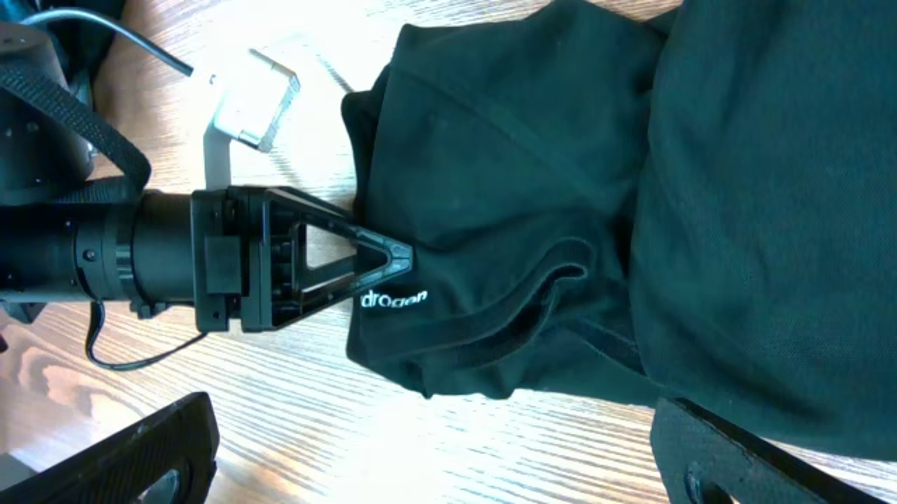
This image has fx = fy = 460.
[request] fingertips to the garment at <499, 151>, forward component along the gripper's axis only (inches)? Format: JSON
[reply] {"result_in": 6.0}
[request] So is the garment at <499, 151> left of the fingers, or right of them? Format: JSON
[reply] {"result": "right"}
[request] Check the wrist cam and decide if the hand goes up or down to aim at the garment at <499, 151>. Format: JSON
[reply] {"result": "up"}
